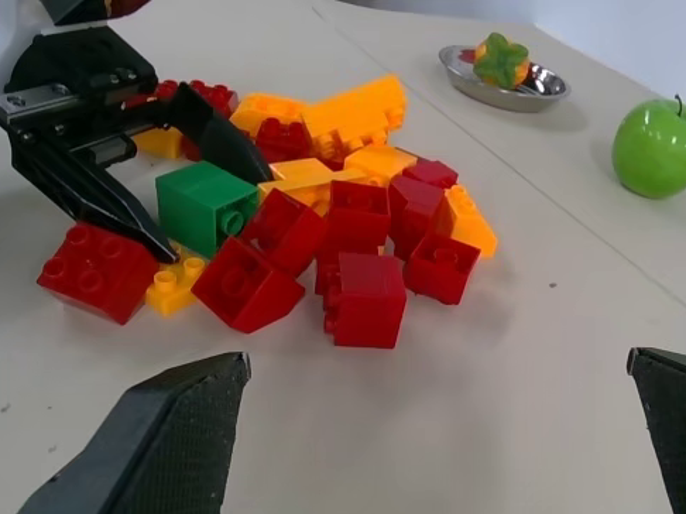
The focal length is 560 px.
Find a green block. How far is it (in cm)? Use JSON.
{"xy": [206, 206], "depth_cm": 25.2}
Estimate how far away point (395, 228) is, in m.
0.309
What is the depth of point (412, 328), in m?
0.274
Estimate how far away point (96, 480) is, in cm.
6.1
